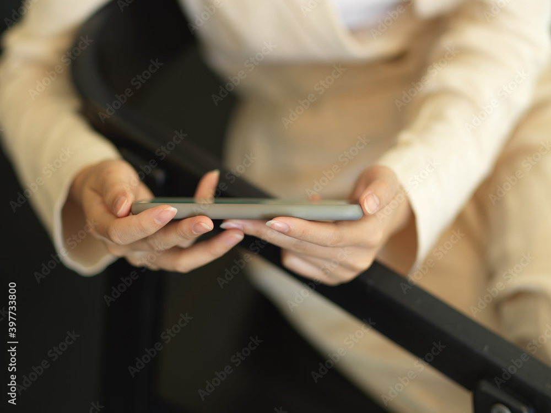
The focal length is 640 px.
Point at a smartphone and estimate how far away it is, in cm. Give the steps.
Pixel: (256, 207)
Endpoints: (132, 204), (362, 211)
Size in pixels = √((362 − 132)² + (211 − 204)²) = 230 px
Physical size ≈ 14.6 cm
Distance = focal length × physical size / size in pixels = 640 × 14.6 / 230 = 40.6 cm
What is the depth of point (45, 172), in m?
0.570
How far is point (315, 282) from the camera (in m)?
0.481
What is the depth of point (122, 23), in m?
0.601
